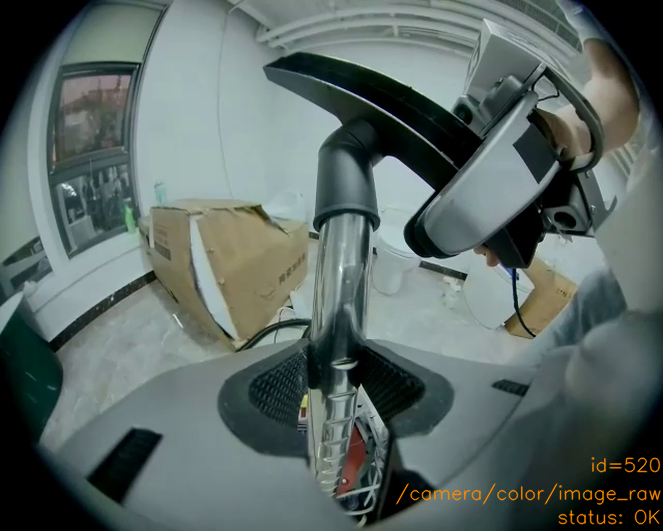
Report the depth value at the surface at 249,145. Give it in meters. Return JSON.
{"answer_m": 1.35}
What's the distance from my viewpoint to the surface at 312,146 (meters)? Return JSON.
{"answer_m": 1.49}
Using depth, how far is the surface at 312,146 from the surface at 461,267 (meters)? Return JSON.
{"answer_m": 2.19}
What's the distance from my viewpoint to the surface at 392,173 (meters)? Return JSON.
{"answer_m": 1.42}
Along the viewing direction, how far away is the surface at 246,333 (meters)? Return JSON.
{"answer_m": 0.68}
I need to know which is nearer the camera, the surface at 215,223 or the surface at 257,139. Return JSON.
{"answer": "surface at 215,223"}
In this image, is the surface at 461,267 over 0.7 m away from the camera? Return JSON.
{"answer": true}
